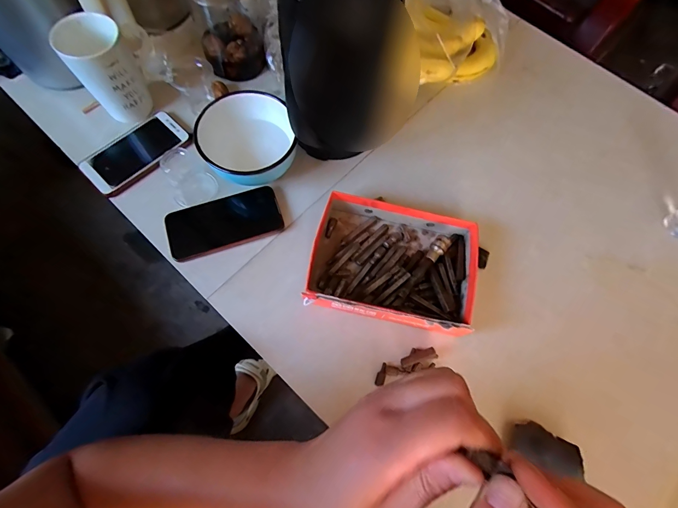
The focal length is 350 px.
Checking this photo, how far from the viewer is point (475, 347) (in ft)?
1.510

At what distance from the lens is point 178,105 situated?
0.550 meters

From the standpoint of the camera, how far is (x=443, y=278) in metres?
0.465

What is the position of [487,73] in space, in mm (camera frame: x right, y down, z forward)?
(262, -318, 611)

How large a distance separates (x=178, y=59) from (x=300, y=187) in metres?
0.310

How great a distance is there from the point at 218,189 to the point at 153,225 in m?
0.103

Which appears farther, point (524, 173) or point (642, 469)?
point (524, 173)

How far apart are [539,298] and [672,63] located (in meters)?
1.386

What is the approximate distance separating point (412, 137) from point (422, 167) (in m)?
0.055

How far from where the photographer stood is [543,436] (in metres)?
0.409

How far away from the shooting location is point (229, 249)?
48.6 cm

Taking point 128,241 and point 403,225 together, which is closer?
point 403,225

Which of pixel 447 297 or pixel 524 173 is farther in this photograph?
pixel 524 173

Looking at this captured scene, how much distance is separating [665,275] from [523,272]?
214 millimetres

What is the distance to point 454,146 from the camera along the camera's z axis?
0.574 meters

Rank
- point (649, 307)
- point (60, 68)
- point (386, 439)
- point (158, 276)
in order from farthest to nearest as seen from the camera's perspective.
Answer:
point (158, 276) > point (60, 68) > point (649, 307) > point (386, 439)

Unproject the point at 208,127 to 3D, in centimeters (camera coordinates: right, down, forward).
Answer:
(-17.8, -17.2, 47.2)

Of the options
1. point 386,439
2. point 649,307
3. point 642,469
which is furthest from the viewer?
point 649,307

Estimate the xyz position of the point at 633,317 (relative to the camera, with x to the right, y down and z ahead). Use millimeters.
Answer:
(407, 87, 480)

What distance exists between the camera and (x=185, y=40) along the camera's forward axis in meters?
0.581

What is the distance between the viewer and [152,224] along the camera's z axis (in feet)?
1.569

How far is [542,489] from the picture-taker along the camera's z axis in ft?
0.481

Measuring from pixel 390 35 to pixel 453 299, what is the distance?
1.108ft
